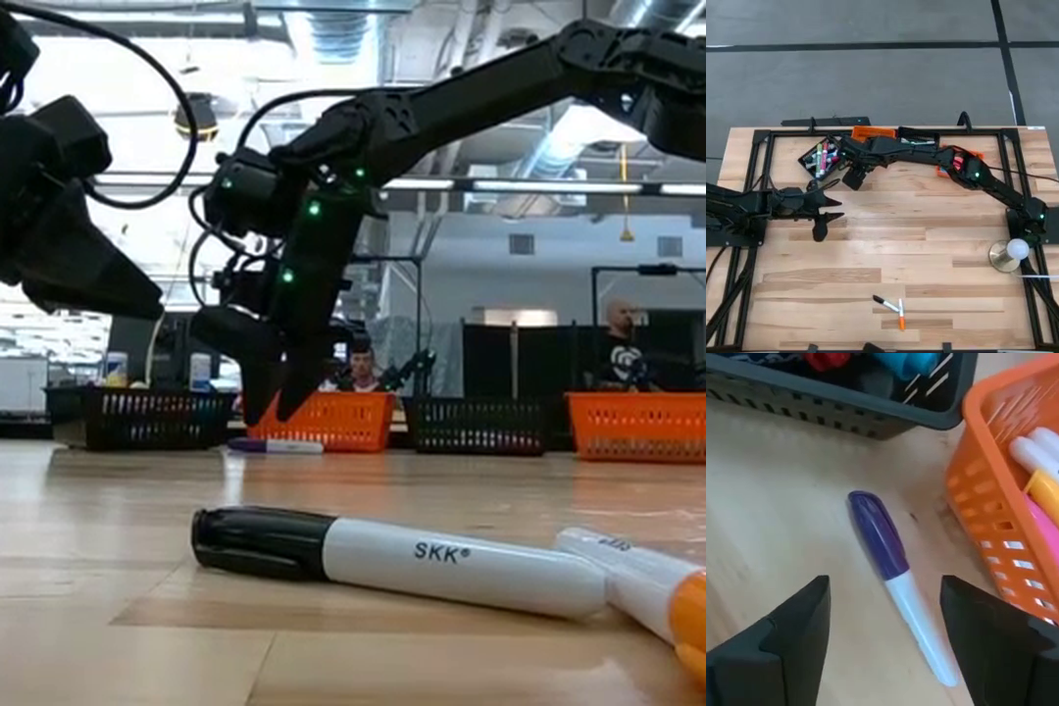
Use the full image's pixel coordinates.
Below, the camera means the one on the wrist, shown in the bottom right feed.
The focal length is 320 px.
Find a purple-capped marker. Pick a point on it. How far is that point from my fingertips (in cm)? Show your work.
Where the fingertips would meet: at (886, 585), depth ≈ 10.9 cm
Purple-capped marker: at (898, 583), depth ≈ 12.8 cm
Forward = object depth - fingertip depth = 12.8 - 10.9 = 1.9 cm
Right of the fingertips ≈ 0.7 cm
Down from the fingertips ≈ 0.3 cm
Straight-line distance = sqrt(forward^2 + right^2 + down^2) = sqrt(1.9^2 + 0.7^2 + 0.3^2) = 2.0 cm
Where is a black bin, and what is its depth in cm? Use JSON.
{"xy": [834, 397], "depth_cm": 8.7}
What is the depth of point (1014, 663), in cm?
6.5
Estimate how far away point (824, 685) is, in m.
0.131
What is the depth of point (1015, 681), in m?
0.065
